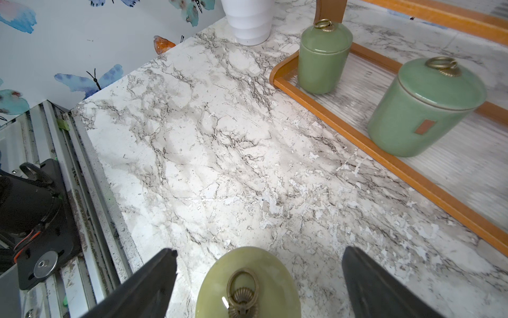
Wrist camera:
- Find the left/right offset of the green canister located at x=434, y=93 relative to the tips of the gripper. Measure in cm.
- It's 17.7 centimeters right.
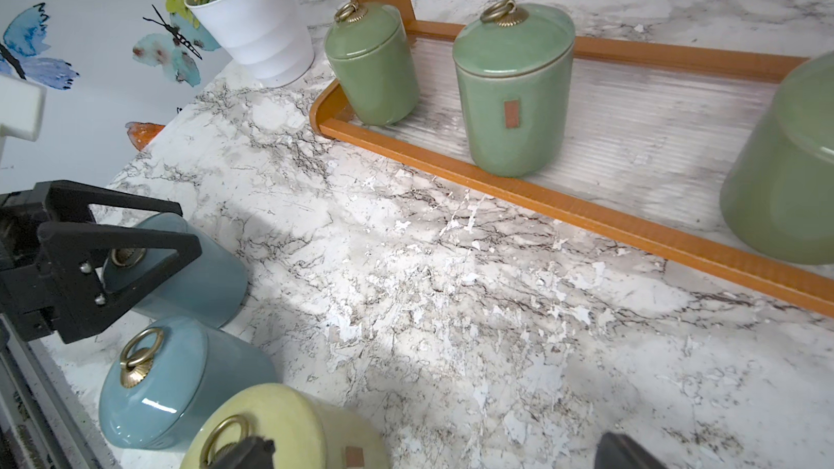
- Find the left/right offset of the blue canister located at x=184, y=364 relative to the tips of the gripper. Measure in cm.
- It's 14.4 centimeters left.
